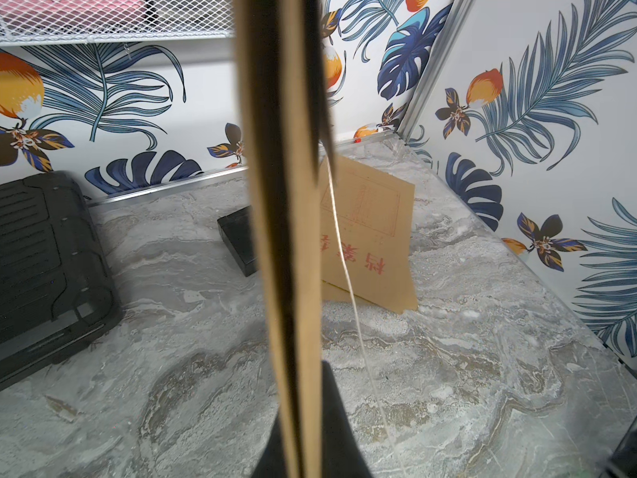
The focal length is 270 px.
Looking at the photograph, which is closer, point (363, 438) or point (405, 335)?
point (363, 438)

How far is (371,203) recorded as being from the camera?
0.607 meters

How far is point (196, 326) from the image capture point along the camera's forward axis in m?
0.408

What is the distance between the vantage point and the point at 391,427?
1.275 feet

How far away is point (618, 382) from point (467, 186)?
457mm

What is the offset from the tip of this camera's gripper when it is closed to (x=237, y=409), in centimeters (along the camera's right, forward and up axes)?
(-10.7, 26.7, -16.5)

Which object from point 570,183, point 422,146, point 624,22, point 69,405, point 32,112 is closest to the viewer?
point 69,405

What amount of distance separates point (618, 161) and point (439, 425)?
52.4 cm

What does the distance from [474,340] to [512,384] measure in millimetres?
76

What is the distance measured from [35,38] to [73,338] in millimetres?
292

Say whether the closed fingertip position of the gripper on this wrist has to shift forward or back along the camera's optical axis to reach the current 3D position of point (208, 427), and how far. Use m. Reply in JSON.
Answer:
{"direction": "forward", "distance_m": 0.251}

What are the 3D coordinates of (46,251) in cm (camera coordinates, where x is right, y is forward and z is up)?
(-36.0, 34.7, -1.5)

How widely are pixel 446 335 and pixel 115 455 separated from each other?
491 millimetres

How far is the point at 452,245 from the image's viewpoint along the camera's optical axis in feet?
1.957

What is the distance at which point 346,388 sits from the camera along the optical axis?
40.4 cm

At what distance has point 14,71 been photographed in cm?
32.6

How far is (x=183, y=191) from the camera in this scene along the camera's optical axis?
1.776 feet

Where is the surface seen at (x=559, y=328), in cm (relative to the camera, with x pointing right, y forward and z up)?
(46.1, 52.9, -16.0)

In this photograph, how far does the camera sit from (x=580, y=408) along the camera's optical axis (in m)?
0.453

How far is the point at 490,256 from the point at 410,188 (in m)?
0.226

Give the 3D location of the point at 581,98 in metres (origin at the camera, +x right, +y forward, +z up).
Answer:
(0.484, 0.490, 0.243)

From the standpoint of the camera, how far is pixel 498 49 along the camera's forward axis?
57.3 cm

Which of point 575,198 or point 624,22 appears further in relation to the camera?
point 575,198

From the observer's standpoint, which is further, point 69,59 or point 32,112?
point 32,112

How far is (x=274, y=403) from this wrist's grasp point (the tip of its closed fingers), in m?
0.328

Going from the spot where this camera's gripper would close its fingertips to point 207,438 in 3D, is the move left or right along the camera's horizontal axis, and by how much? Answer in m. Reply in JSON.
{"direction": "left", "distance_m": 0.137}

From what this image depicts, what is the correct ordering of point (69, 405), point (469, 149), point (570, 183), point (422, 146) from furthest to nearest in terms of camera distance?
point (422, 146) > point (469, 149) > point (570, 183) > point (69, 405)
